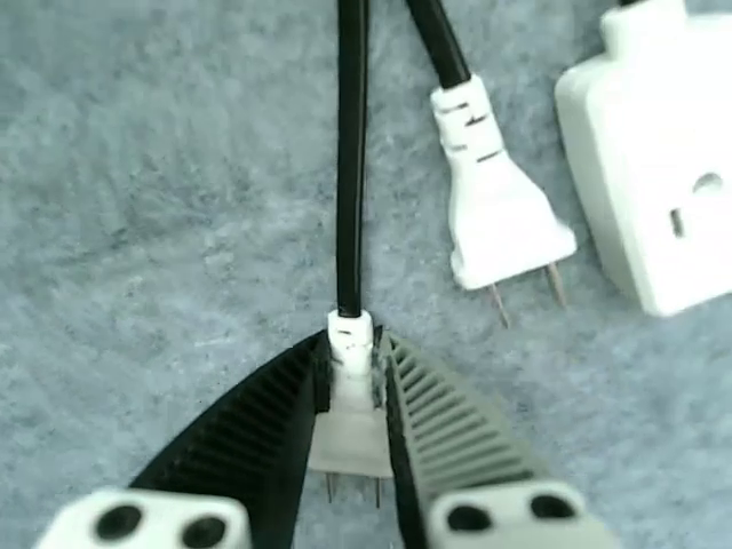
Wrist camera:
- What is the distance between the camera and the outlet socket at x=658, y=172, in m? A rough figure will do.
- approximately 0.08 m
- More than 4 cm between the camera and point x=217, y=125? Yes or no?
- yes
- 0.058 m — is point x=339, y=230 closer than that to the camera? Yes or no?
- no
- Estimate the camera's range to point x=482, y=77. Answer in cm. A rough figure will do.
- approximately 9 cm
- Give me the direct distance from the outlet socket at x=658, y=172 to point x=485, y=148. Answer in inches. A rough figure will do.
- approximately 1 in
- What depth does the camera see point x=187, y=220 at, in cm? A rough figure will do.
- approximately 11 cm
